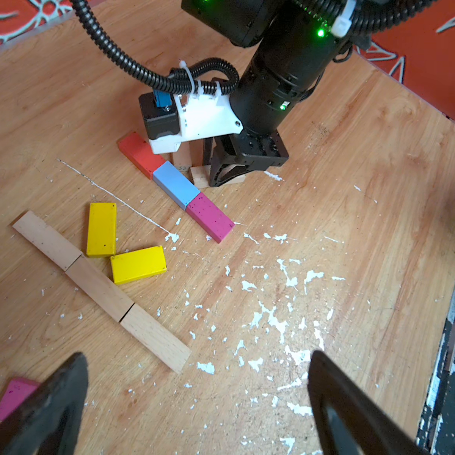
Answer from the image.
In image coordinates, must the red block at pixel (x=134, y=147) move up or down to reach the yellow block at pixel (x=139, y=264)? Down
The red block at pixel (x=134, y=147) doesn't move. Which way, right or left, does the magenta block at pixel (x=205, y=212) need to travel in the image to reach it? Left
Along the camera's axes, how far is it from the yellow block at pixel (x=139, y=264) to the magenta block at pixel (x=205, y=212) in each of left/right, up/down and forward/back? Right 7.4 centimeters, up 5.5 centimeters, forward 3.7 centimeters
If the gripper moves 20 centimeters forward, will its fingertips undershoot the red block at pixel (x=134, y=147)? Yes
